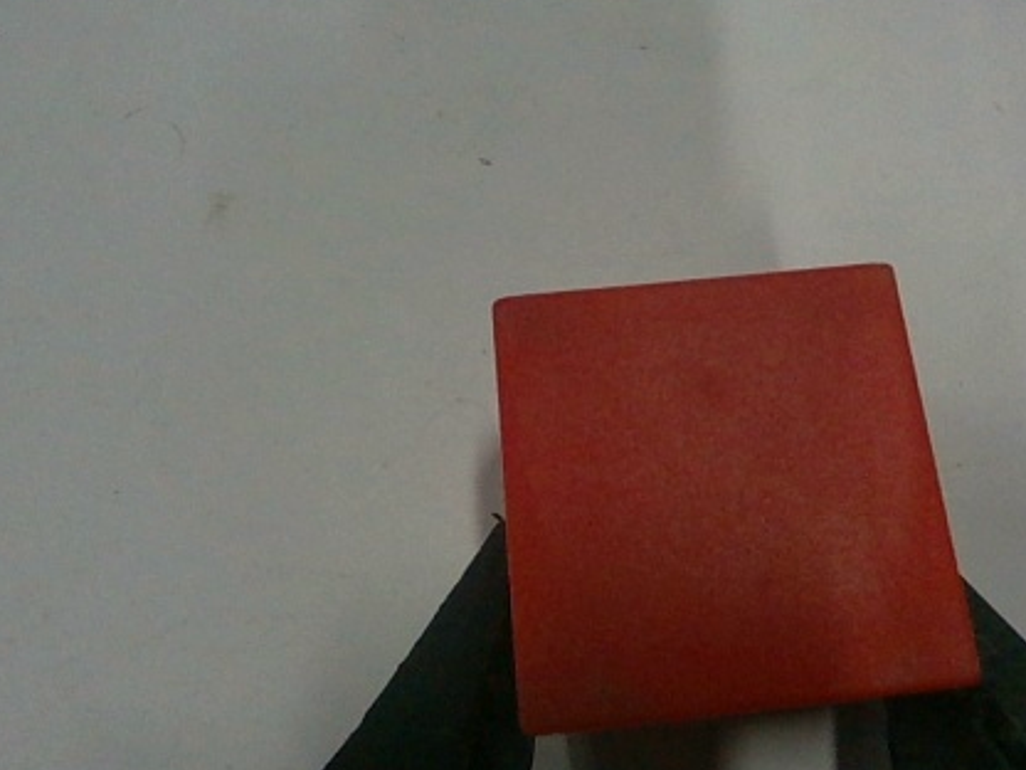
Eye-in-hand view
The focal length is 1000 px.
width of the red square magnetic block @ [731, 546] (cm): 3.4
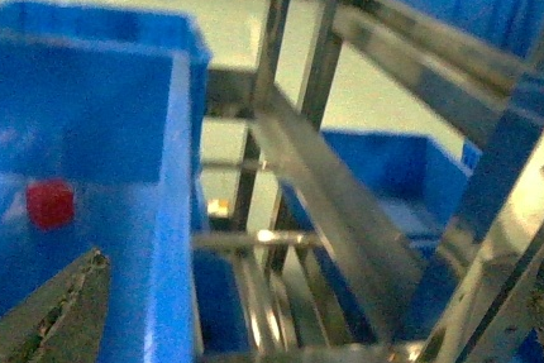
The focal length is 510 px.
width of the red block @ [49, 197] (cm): 4.6
